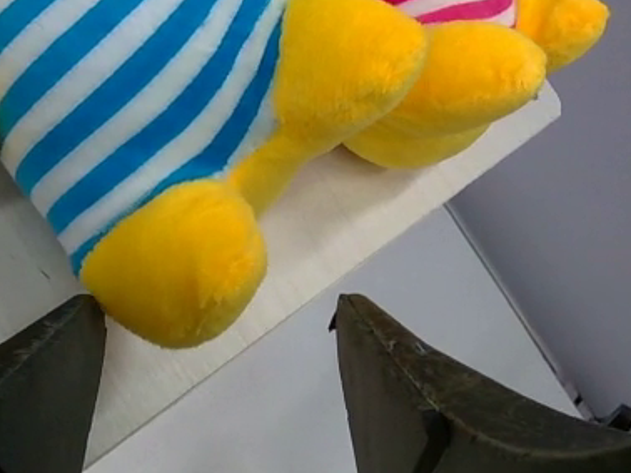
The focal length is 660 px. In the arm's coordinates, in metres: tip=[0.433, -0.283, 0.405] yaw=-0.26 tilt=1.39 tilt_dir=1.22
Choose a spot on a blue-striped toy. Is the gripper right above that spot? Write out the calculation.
Blue-striped toy: at (126, 55)
Where the gripper would land: (219, 302)
Gap right in the picture ≈ -0.035 m
Gap up in the picture ≈ 0.035 m
Picture right, in the arm's axes = (cos(yaw), sin(yaw)) = (cos(-0.26), sin(-0.26)) = (0.966, -0.257)
Picture up, in the arm's axes = (-sin(yaw), cos(yaw)) = (0.257, 0.966)
Move = gap right · picture right + gap up · picture up = -0.035 · (0.966, -0.257) + 0.035 · (0.257, 0.966) = (-0.025, 0.043) m
Goal = tip + move = (0.433, -0.283) + (-0.025, 0.043) = (0.408, -0.240) m
Distance to move = √((-0.025)² + 0.043²) = 0.050 m
Lined up (within 0.02 m)? 0.050 ≥ 0.02, so no
